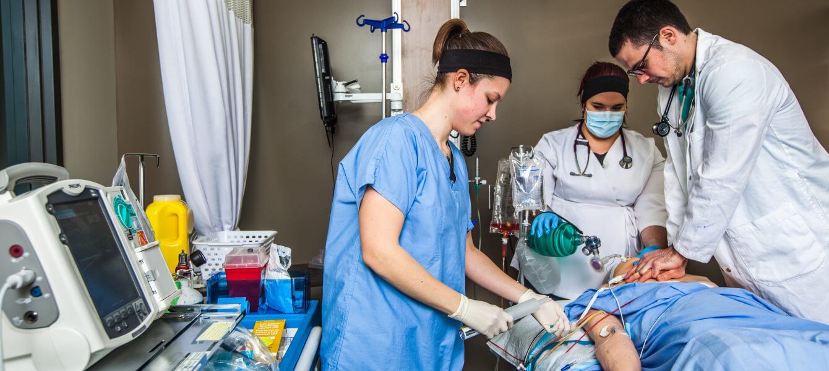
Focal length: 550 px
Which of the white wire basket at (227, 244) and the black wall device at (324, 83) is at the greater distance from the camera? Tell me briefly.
The black wall device, by depth.

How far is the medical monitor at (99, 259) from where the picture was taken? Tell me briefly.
I'd estimate 0.89 meters.

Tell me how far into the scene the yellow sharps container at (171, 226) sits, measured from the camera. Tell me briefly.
1.66 meters, roughly.

